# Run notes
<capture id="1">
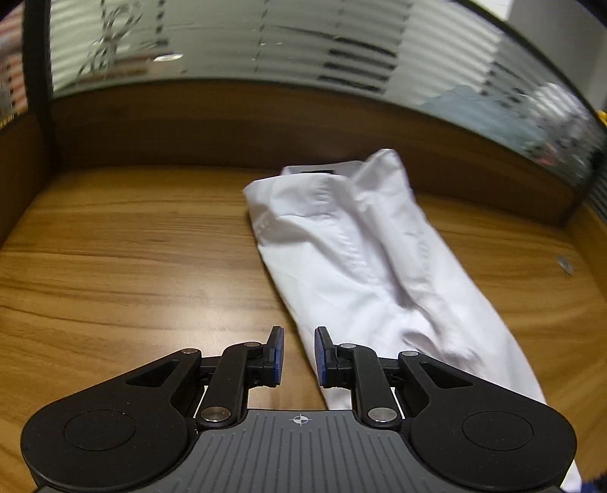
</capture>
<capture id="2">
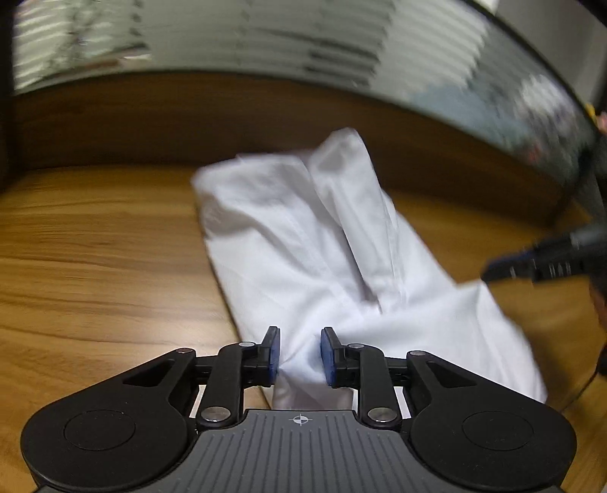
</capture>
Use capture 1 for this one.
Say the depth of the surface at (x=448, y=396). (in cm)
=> 6.3 cm.
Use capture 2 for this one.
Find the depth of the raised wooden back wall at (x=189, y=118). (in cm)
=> Somewhere near 29.8 cm.
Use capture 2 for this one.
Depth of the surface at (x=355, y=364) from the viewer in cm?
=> Looks like 9.7 cm.
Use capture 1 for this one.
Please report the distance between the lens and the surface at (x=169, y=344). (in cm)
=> Depth: 19.2 cm.
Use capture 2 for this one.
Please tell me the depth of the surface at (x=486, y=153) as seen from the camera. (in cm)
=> Around 37.9 cm.
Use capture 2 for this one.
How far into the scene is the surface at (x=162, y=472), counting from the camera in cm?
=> 3.8 cm or so.
